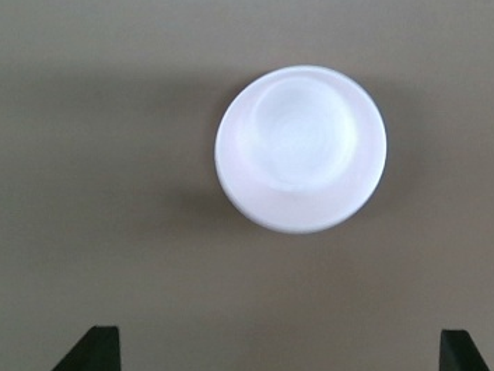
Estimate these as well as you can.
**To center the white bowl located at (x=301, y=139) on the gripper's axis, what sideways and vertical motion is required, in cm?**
left 0.1 cm and up 3.7 cm

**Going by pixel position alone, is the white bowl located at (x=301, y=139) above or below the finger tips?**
above

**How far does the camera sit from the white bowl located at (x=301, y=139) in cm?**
around 41.1 cm

